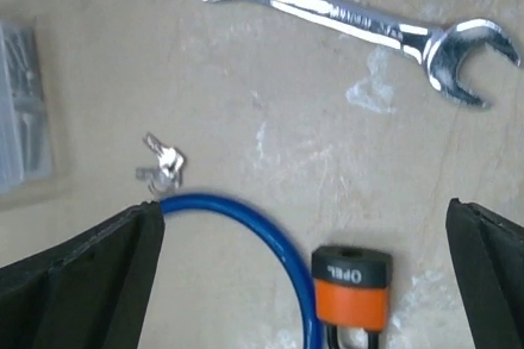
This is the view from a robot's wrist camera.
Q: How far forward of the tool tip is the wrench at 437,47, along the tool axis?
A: 14.1 cm.
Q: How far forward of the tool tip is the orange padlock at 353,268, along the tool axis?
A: 5.2 cm.
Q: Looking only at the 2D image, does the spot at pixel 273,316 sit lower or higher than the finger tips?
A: The spot at pixel 273,316 is lower in the 2D image.
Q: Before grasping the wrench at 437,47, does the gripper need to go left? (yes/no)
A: No.
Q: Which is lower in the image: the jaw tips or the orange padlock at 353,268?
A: In the image, the orange padlock at 353,268 appears lower than the jaw tips.
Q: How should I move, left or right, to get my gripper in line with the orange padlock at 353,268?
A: Right, no doubt.
